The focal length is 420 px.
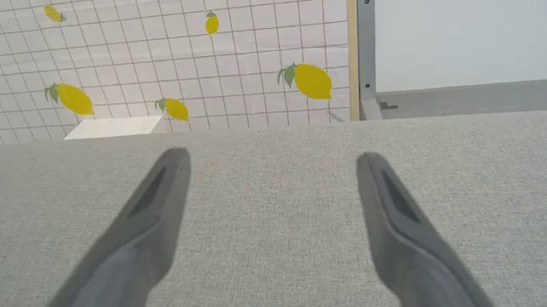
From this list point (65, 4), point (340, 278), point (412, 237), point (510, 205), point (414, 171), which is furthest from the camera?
point (65, 4)

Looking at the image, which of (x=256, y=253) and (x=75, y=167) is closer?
(x=256, y=253)

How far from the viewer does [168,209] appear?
93 mm

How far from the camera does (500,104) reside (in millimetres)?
1105

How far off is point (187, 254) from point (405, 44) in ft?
3.05

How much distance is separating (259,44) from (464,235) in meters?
0.69

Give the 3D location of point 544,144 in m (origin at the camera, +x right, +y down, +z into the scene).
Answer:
(0.237, -0.009, 0.373)

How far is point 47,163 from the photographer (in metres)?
0.44

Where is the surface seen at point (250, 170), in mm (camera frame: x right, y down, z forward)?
(-20, 15, 385)

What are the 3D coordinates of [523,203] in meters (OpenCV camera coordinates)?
(0.180, 0.036, 0.310)

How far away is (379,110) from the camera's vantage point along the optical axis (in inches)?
39.97

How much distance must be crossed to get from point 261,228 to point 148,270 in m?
0.23

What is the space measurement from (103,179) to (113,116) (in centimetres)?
69.1

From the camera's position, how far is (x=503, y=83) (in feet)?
3.60

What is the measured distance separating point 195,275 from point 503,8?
1.03 metres

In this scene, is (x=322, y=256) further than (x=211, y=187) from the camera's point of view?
No

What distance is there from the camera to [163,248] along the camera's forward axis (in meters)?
0.09

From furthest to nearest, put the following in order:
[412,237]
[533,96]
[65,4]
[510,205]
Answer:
[533,96]
[65,4]
[510,205]
[412,237]

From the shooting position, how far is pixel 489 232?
290 millimetres

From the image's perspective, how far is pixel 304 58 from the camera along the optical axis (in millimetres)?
908

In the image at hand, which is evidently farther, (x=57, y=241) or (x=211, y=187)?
(x=211, y=187)

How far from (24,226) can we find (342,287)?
0.26 meters

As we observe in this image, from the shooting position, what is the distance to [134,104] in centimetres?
101.0
